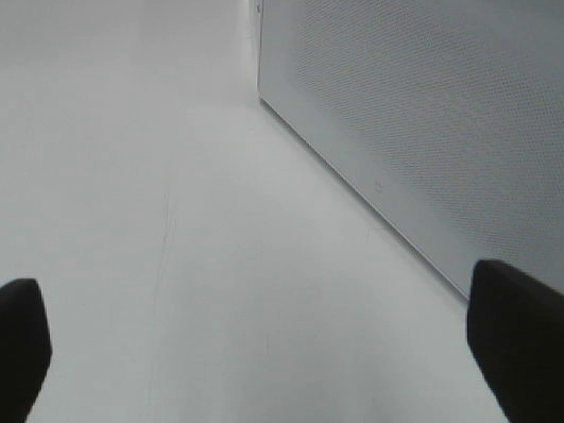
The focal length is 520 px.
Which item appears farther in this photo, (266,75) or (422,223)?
(266,75)

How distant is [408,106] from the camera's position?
373mm

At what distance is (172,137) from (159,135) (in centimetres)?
1.3

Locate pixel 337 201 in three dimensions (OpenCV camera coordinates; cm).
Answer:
(4.9, -0.9, 46.8)

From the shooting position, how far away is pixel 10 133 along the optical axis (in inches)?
19.62

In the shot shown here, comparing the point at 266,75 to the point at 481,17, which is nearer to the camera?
the point at 481,17

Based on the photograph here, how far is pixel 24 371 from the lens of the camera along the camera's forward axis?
0.110 meters

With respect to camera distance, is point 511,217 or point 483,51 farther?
point 511,217

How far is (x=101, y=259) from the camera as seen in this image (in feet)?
1.366

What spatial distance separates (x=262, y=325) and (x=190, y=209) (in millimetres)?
124

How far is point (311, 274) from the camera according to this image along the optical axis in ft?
1.374

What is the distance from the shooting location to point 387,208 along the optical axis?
17.77 inches

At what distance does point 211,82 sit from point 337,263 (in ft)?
0.844

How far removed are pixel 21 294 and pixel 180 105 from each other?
1.475 feet

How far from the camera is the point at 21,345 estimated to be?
10.9 centimetres

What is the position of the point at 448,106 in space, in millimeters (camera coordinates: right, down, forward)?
(108, -68, 342)

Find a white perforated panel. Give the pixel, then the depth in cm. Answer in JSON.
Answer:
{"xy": [432, 105], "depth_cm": 35.3}

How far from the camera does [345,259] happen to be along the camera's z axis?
42.9cm
